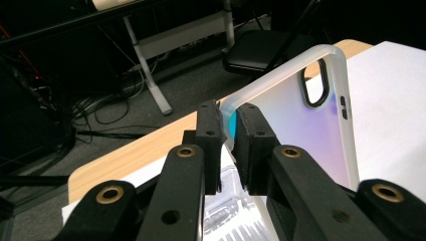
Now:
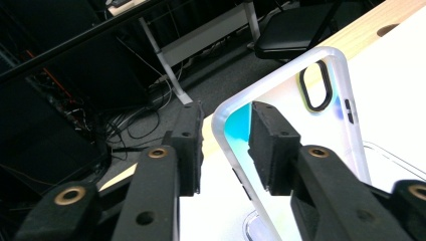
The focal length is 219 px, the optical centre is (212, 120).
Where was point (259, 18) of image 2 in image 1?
[238, 25]
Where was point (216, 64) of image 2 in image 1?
[190, 63]
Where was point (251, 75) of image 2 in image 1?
[221, 80]
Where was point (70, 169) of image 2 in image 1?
[31, 146]
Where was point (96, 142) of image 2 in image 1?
[61, 122]
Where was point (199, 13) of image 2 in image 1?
[180, 12]
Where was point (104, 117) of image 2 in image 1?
[72, 98]
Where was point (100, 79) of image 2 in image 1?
[73, 61]
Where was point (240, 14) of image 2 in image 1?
[219, 20]
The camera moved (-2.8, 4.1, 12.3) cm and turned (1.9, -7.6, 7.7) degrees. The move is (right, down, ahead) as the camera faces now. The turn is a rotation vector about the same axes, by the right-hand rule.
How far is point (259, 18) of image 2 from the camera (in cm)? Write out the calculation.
Match in image 1: (238, 25)
Lens distortion: small
Without the rotation = (238, 25) rotated by (-1.9, 7.6, -7.7) degrees = (255, 27)
Disparity in y = 27 − 18 = 9 px, too small to triangulate
Depth ≈ 214.3 cm
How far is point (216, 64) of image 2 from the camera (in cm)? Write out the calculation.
Match in image 1: (190, 63)
Lens distortion: small
Without the rotation = (190, 63) rotated by (-1.9, 7.6, -7.7) degrees = (212, 72)
Disparity in y = 72 − 64 = 8 px, too small to triangulate
Depth ≈ 184.9 cm
